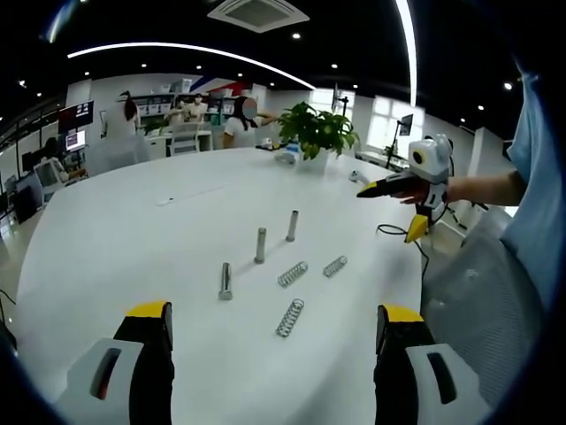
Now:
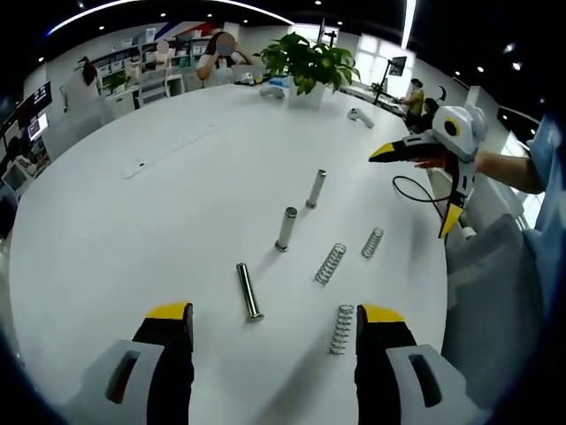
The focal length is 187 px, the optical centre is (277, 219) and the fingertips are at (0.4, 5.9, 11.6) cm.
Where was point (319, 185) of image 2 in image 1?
[294, 222]
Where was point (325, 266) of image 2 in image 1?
[288, 274]
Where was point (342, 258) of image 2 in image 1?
[304, 273]
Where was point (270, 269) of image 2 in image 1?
[246, 274]
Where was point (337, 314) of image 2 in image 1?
[290, 308]
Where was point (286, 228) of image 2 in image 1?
[260, 244]
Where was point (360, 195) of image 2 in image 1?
[336, 235]
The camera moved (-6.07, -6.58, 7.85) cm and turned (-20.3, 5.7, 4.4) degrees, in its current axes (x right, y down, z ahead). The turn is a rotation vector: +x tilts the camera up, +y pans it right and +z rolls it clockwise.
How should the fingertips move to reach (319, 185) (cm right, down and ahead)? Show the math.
Match in image 1: (294, 222)
Lens distortion: small
Corrected for the turn = (294, 222) rotated by (20.3, -5.7, -4.4) degrees = (273, 153)
Parallax in x = 273 - 319 = -46 px
Pixels from centre = 273 - 277 = -4 px
Depth = (focal length * move right - pixels from centre * move ahead) / parallax = (187 * (-6.07) - (-4) * 7.85) / (-46) = (-1135.09 - (-31.4)) / (-46) = -1103.69 / (-46) = 24.0 cm
Right of the camera ~ 5.6 cm
Down from the camera ~ -4.5 cm
From the fingertips = (right, down, depth) - fingertips = (5.6, -4.5, 24.0) - (0.4, 5.9, 11.6) = (5.2, -10.4, 12.4) cm
Between the fingers? no
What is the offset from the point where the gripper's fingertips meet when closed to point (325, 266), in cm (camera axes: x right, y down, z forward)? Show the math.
Match in image 1: (288, 274)
Lens distortion: small
Corrected for the turn = (288, 274) rotated by (20.3, -5.7, -4.4) degrees = (271, 206)
Parallax in y = 206 - 266 = -60 px
Pixels from centre = 206 - 219 = -13 px
Depth = (focal length * move down - pixels from centre * move ahead) / parallax = (187 * (-6.58) - (-13) * 7.85) / (-60) = (-1230.46 - (-102.05)) / (-60) = -1128.41 / (-60) = 18.8 cm
Right of the camera ~ 5.1 cm
Down from the camera ~ 4.9 cm
From the fingertips = (right, down, depth) - fingertips = (5.1, 4.9, 18.8) - (0.4, 5.9, 11.6) = (4.7, -1.0, 7.2) cm
Between the fingers? no
